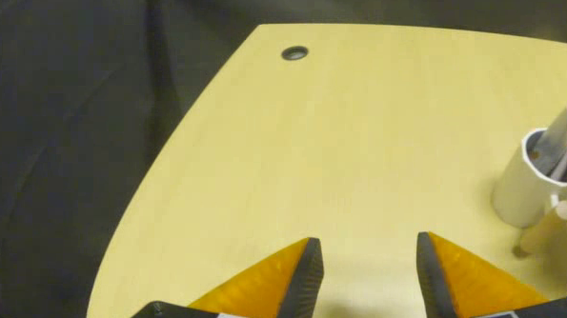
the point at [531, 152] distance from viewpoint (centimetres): 23.8
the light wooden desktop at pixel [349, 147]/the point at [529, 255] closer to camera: point at [529, 255]
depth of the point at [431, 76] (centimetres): 46.4
